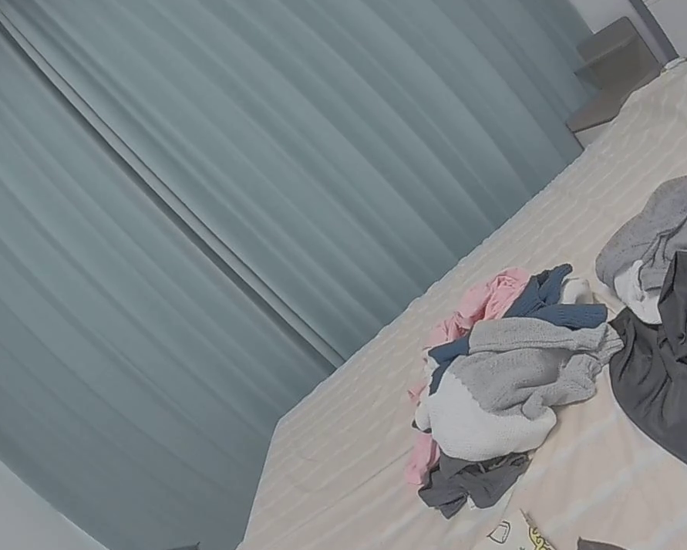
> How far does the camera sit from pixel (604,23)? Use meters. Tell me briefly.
Somewhere near 1.30 meters.
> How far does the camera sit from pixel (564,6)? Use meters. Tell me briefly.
Somewhere near 1.40 meters.
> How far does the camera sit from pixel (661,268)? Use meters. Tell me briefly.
Somewhere near 0.39 meters.
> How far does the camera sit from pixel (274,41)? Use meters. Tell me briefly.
Somewhere near 1.39 meters.
